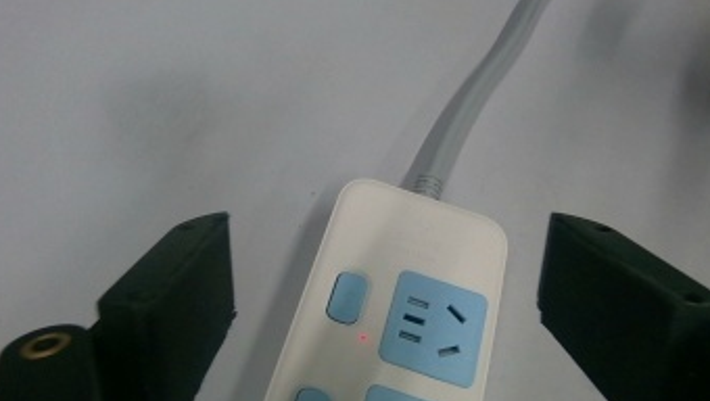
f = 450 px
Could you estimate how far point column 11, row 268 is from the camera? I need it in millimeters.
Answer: Roughly 182 millimeters.
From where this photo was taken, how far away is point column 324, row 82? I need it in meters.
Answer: Close to 0.243 meters.
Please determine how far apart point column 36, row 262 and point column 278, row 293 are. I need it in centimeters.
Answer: approx 10.1 centimeters
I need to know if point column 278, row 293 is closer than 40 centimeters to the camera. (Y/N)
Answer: Y.
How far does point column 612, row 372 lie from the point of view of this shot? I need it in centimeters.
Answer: It's about 8.2 centimeters away.
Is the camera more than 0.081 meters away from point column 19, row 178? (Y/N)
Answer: Y.
